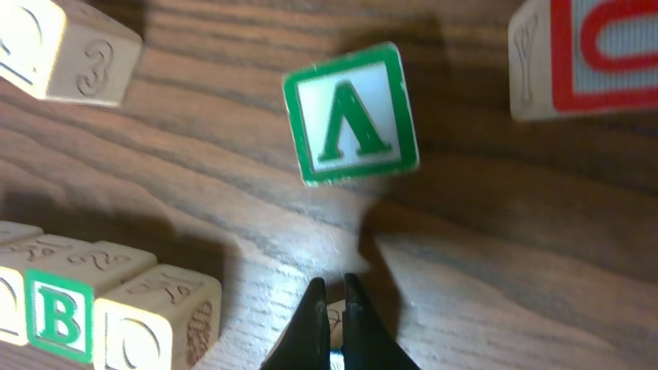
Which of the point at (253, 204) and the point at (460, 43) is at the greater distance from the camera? The point at (253, 204)
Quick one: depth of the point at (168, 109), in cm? 12.7 cm
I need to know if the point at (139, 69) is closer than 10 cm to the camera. No
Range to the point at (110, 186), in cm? 13.9 cm
